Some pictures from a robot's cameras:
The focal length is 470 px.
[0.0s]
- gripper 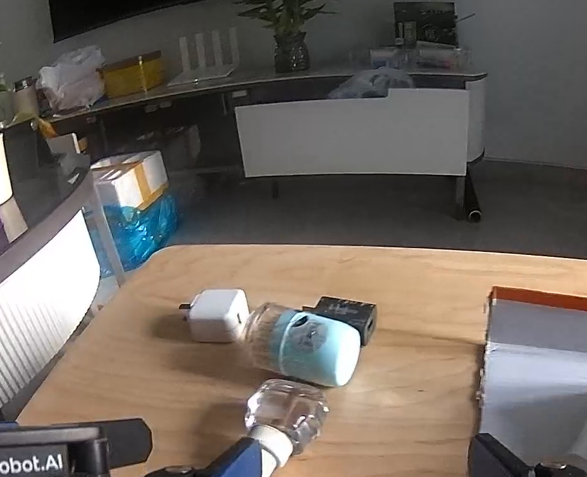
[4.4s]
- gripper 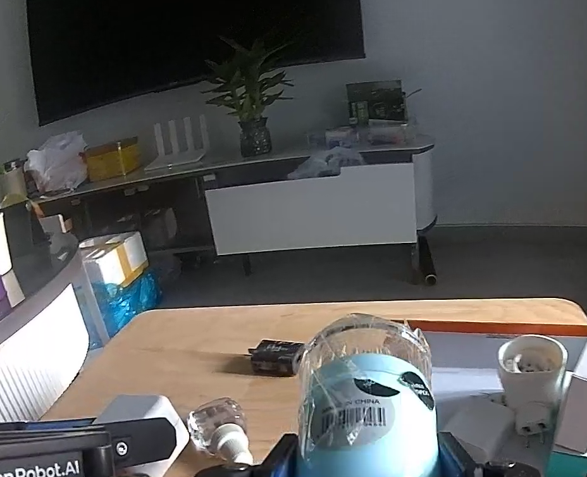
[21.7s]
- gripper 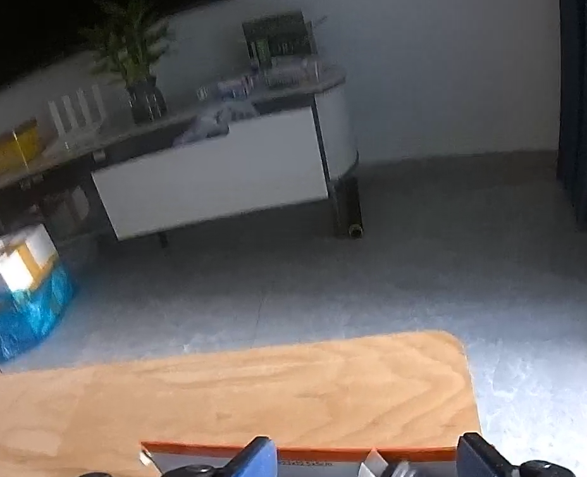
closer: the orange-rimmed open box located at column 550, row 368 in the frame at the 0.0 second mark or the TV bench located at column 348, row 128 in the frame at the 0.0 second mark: the orange-rimmed open box
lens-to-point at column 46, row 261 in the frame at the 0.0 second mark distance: 62 cm
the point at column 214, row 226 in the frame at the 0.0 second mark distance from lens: 146 cm
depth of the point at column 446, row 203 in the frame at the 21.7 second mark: 139 cm
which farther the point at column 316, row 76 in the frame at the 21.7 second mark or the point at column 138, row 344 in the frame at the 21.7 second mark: the point at column 316, row 76 in the frame at the 21.7 second mark
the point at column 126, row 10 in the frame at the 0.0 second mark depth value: 151 cm
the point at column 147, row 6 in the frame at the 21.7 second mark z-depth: 125 cm
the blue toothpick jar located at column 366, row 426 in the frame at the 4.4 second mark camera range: 11 cm
